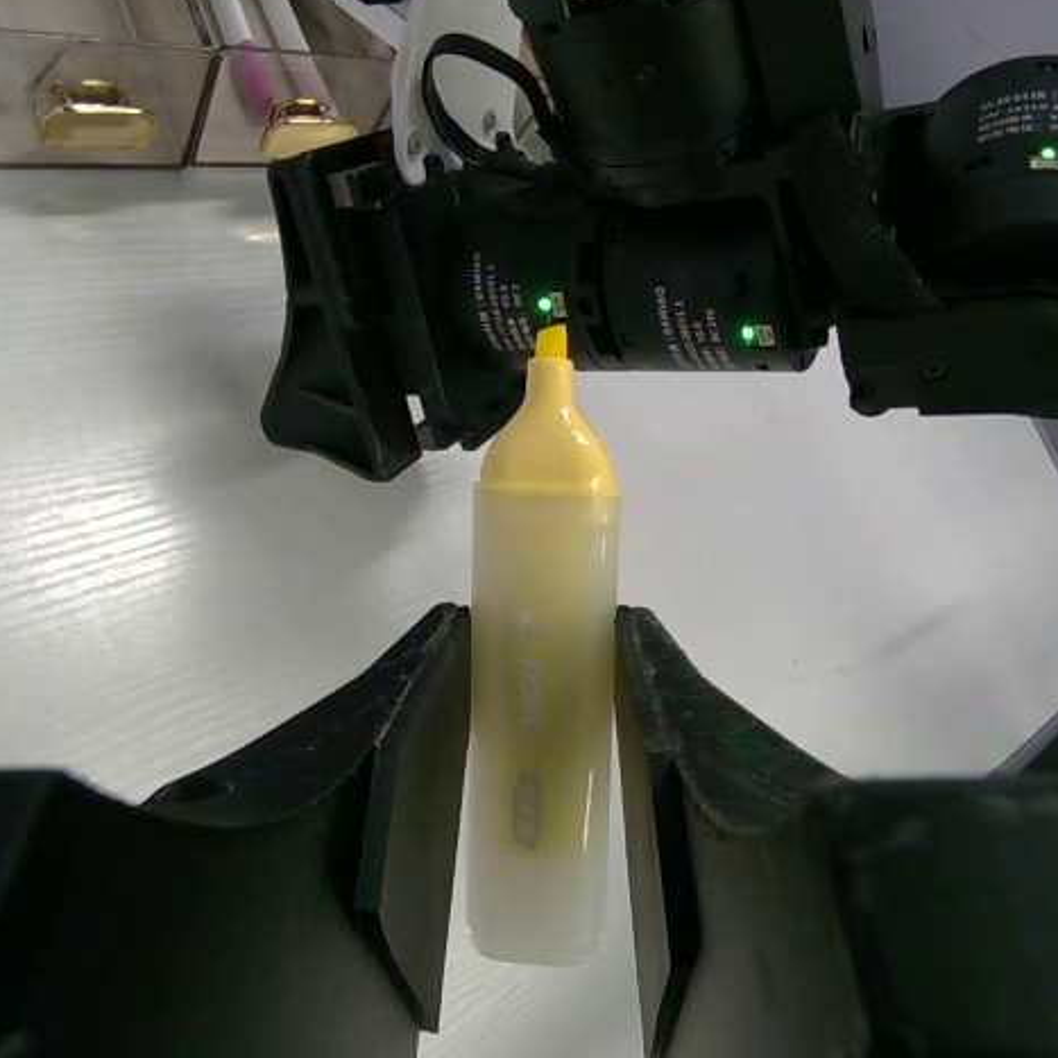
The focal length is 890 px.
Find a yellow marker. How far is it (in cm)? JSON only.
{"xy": [549, 501], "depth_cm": 13.8}
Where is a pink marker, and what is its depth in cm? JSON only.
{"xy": [245, 62], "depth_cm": 32.5}
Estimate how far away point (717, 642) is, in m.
0.433
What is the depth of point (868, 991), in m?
0.029
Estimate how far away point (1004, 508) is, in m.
0.619
